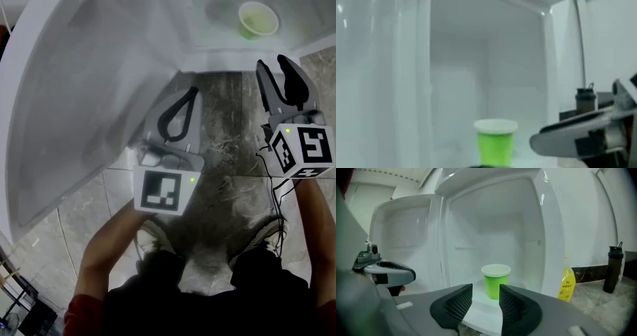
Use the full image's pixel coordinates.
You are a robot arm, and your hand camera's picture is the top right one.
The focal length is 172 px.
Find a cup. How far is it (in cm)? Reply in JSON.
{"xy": [496, 142], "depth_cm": 25.7}
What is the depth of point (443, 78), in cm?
36.5
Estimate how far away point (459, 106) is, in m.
0.381
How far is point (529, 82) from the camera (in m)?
0.337
